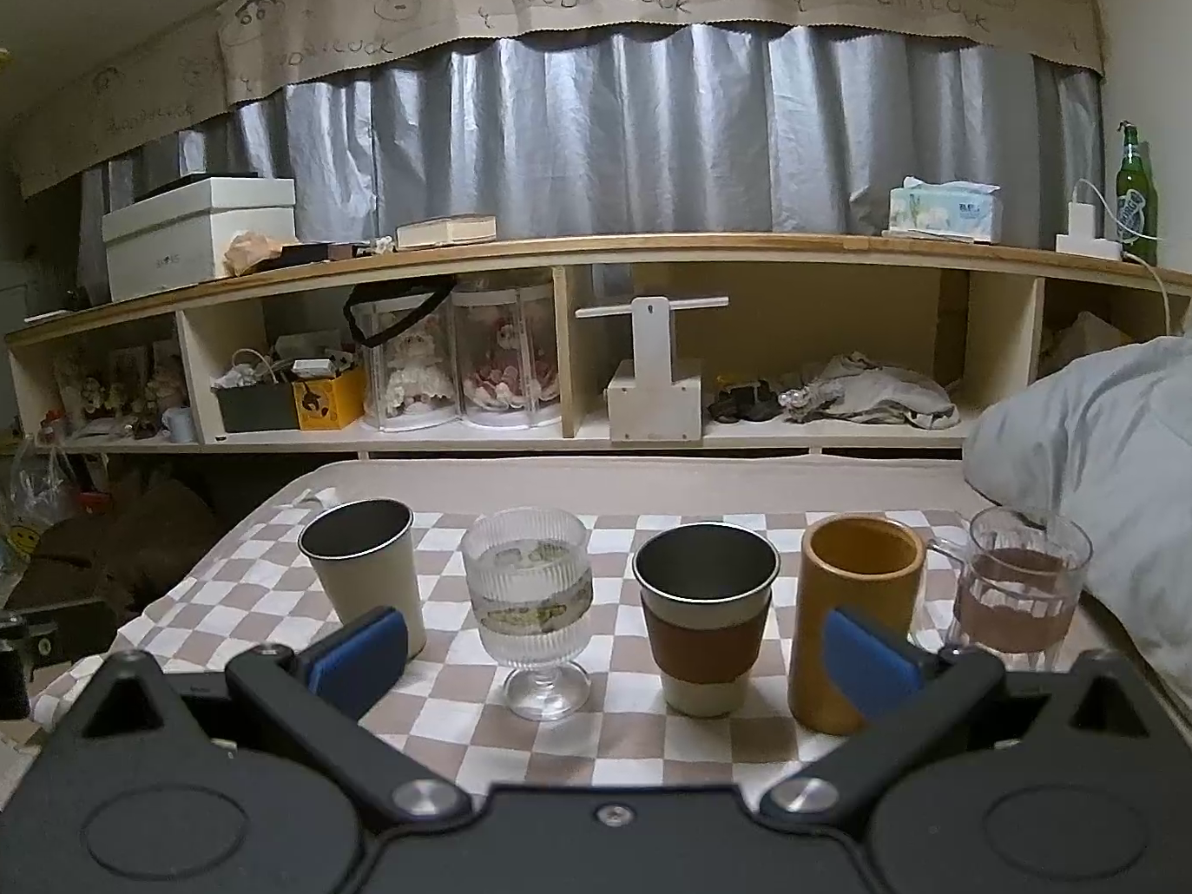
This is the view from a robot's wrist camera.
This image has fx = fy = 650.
**Work out whether the cup at column 705, row 579 or the grey duvet at column 1168, row 446 is the more distant one.**
grey duvet

**What's the minimum gripper opening that fits around the cup at column 705, row 579? Measure in centimetres. Digits only.**
6.9

**how long is the thing, the cup at column 705, row 579
Measure in centimetres. Digits only.**
11.7

